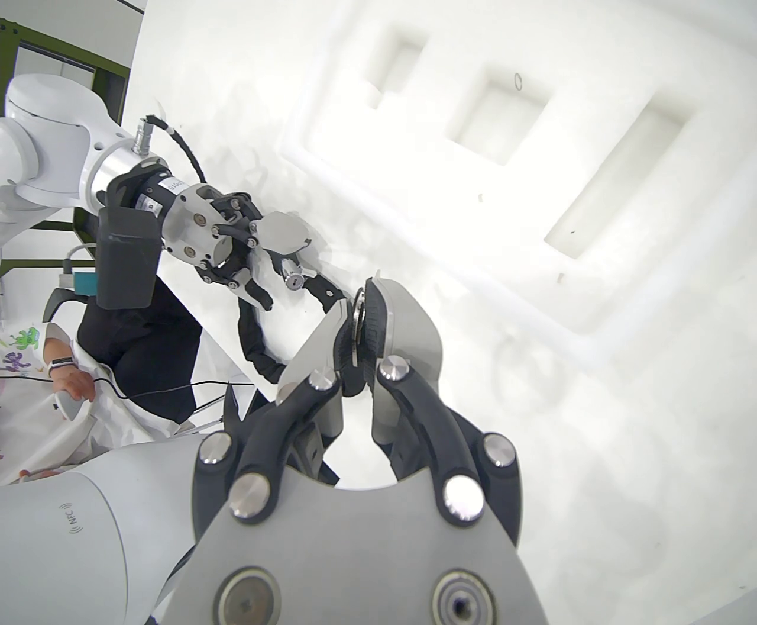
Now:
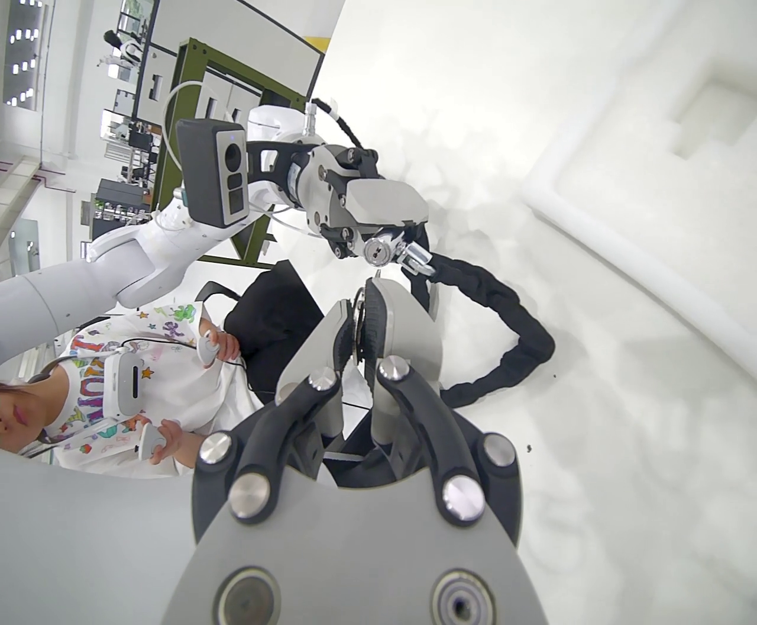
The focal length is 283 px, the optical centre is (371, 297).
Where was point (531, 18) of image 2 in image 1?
out of view
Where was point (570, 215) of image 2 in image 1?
[314, 164]
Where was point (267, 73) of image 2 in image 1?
[101, 49]
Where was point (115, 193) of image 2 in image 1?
out of view
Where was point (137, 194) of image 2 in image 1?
out of view
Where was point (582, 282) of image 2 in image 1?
[348, 220]
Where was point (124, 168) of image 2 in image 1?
out of view
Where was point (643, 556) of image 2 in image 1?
hidden
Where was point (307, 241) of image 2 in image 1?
hidden
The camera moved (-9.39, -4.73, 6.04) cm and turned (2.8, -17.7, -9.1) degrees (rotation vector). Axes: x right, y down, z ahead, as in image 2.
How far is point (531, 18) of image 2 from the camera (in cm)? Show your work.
Same point in image 1: out of view, so can't triangulate
Depth by eye ~ 24.0 cm
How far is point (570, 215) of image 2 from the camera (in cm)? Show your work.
Same point in image 1: (314, 164)
Lens distortion: too large to triangulate
Depth by eye ~ 18.9 cm
